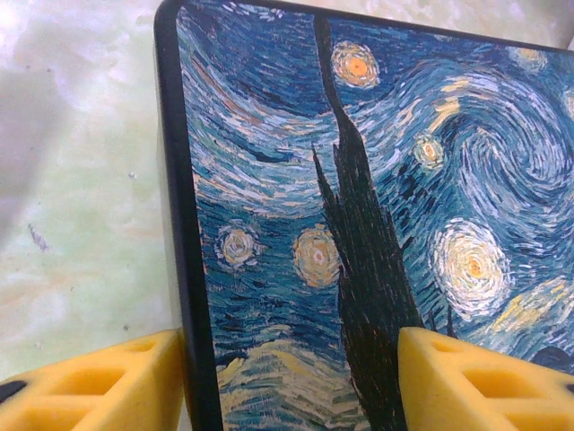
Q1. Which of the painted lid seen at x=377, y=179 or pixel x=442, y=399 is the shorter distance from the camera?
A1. pixel x=442, y=399

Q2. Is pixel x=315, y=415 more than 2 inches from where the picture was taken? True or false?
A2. true

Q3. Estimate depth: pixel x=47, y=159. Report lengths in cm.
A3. about 15 centimeters

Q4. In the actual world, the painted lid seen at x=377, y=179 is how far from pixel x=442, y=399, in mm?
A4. about 57 millimeters

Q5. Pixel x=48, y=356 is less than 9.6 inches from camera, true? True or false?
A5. true

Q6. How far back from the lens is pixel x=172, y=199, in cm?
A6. about 8 centimeters

